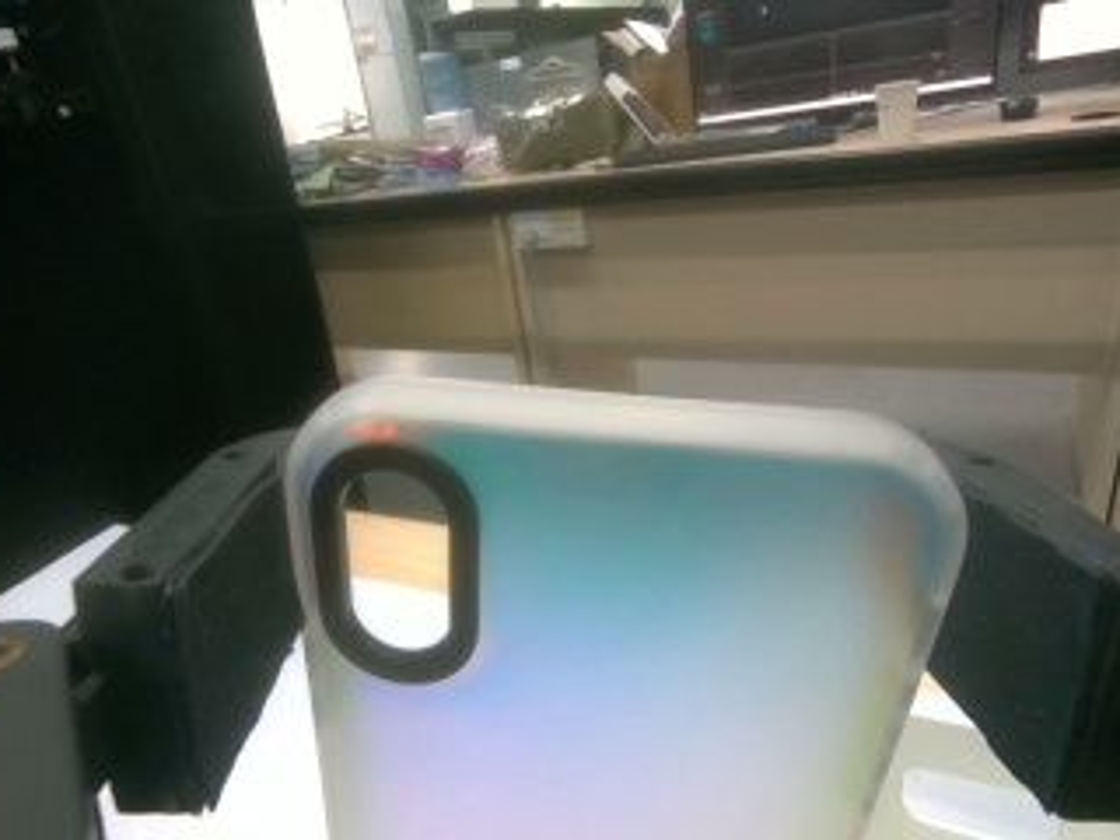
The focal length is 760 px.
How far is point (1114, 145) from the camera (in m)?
1.083
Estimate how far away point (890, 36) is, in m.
1.569
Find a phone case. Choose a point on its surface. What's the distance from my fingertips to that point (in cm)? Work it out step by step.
Where the fingertips would meet: at (585, 465), depth ≈ 11.2 cm
Phone case: at (708, 547), depth ≈ 7.9 cm
Ahead = object depth - fingertip depth = 7.9 - 11.2 = -3.3 cm
Right of the fingertips ≈ 1.0 cm
Down from the fingertips ≈ 0.7 cm
Straight-line distance = √(ahead² + right² + down²) = √((-3.3)² + 1.0² + 0.7²) = 3.5 cm
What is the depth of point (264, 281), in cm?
145.1
